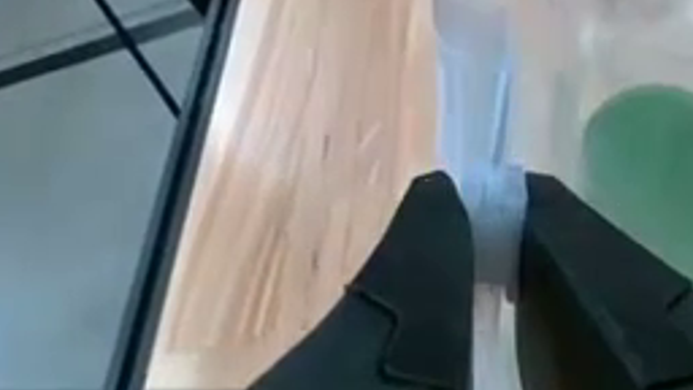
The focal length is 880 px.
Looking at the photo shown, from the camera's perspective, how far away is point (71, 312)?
5.193 ft

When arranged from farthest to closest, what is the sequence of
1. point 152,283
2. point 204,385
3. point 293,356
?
point 152,283
point 204,385
point 293,356

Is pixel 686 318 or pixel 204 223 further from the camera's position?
pixel 204 223

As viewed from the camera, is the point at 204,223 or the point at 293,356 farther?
the point at 204,223

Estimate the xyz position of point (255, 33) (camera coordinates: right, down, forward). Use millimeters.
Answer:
(-42, -76, 412)

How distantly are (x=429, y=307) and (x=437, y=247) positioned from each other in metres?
0.01

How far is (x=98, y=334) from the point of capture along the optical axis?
1509 mm

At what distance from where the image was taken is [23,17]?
92.74 inches

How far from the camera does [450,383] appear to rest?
0.06 metres

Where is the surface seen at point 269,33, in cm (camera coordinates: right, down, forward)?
(-3.6, -7.6, 40.7)

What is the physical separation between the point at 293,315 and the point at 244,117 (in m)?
0.11

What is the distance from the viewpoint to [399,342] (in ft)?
0.22

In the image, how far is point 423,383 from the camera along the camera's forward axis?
0.202 feet

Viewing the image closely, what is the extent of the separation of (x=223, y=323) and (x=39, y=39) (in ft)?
6.88

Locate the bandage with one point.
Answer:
(661, 180)

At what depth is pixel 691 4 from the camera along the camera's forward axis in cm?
29.2

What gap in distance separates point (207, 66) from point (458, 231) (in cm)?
34.5

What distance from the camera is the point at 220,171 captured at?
367 millimetres
